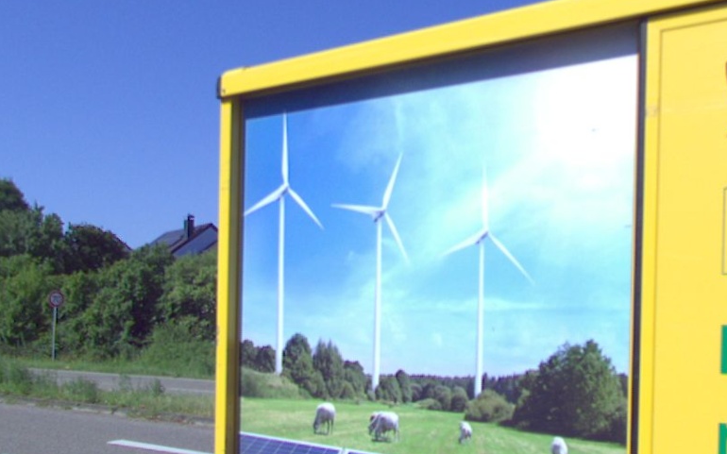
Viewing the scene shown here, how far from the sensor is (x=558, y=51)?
2.38m

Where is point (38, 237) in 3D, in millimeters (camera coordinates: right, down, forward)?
(-22933, 749, 66006)

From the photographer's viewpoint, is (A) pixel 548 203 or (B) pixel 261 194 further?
(B) pixel 261 194

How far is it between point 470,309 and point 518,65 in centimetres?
64

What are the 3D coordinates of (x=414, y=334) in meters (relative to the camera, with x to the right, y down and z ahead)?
(0.14, 0.30, 2.67)

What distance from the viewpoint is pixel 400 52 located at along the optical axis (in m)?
2.69

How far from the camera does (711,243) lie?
2.12 meters

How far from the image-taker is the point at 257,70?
3.06 m

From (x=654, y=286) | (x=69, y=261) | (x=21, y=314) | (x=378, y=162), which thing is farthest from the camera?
(x=69, y=261)

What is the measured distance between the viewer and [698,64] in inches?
84.6

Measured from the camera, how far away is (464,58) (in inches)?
104

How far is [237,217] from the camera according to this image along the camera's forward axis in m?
3.23

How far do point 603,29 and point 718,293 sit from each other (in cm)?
67

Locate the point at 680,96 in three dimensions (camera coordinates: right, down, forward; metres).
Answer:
(0.71, -0.28, 2.17)

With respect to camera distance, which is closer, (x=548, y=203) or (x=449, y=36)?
(x=548, y=203)

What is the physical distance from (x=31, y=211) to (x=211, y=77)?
68435mm

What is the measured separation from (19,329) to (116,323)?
6.81 meters

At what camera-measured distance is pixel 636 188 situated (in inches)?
90.0

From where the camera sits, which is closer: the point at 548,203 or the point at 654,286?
the point at 654,286

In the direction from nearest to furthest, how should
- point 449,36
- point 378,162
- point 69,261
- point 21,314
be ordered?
point 449,36 < point 378,162 < point 21,314 < point 69,261

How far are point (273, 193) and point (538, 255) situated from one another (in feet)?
3.44

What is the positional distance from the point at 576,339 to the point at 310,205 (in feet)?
3.37

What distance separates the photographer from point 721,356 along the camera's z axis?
81.7 inches
